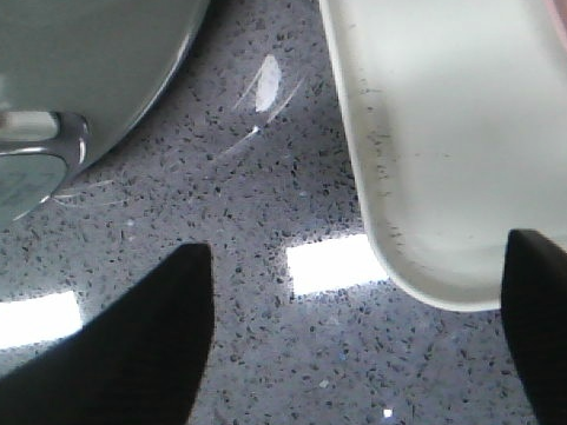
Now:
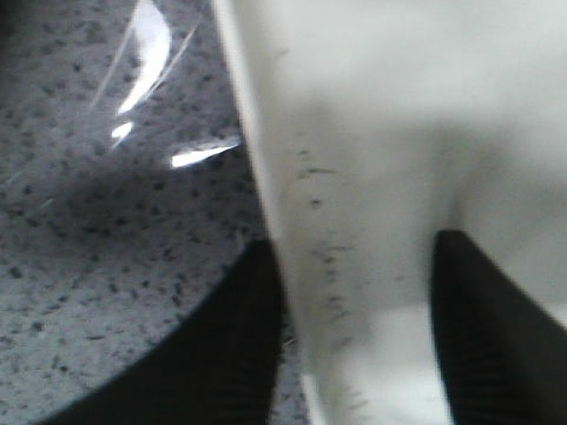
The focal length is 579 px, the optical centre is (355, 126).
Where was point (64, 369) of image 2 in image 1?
[228, 213]
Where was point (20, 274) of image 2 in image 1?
[210, 153]
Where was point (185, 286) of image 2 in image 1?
[297, 159]
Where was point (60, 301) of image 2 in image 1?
[230, 170]
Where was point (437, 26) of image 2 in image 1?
[433, 5]
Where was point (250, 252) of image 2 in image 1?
on the gripper
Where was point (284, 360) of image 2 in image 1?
[351, 206]
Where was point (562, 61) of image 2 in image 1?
[504, 21]
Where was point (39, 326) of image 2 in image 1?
[217, 185]
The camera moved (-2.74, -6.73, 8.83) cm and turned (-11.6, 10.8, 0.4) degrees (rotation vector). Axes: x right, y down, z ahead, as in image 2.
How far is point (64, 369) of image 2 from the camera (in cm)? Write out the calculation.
In image 1: (228, 213)
Lens distortion: small
With the camera's turn undone = (228, 213) rotated by (11.6, -10.8, -0.4) degrees = (109, 98)
Parallax in y = 98 - 369 = -271 px
Pixels from centre = 98 - 126 = -28 px
Depth = (focal length * move down - pixels from centre * move ahead) / parallax = (579 * (-6.73) - (-28) * 8.83) / (-271) = (-3896.67 - (-247.24)) / (-271) = -3649.43 / (-271) = 13.5 cm
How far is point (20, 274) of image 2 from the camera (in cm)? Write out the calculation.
In image 1: (210, 153)
Lens distortion: small
With the camera's turn undone = (210, 153) rotated by (11.6, -10.8, -0.4) degrees = (84, 34)
Parallax in y = 34 - 274 = -240 px
Pixels from centre = 34 - 126 = -92 px
Depth = (focal length * move down - pixels from centre * move ahead) / parallax = (579 * (-6.73) - (-92) * 8.83) / (-240) = (-3896.67 - (-812.36)) / (-240) = -3084.31 / (-240) = 12.9 cm
